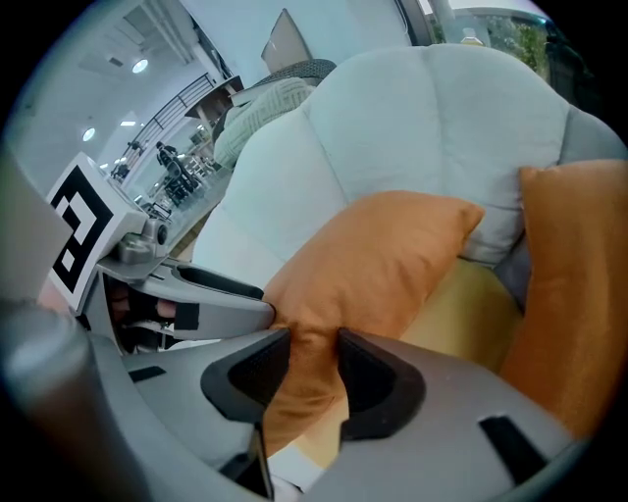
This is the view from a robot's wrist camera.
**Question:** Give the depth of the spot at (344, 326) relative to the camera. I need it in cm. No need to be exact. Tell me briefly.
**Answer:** Maybe 10 centimetres.

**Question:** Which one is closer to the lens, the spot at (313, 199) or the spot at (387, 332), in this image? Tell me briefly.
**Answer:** Should be the spot at (387, 332).

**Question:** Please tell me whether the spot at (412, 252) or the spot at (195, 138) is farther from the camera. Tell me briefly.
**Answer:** Looks like the spot at (195, 138).

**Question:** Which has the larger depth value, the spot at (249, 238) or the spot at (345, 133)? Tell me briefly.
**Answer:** The spot at (249, 238) is the more distant one.

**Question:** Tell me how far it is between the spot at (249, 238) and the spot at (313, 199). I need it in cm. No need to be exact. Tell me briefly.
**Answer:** I'd say 15 centimetres.

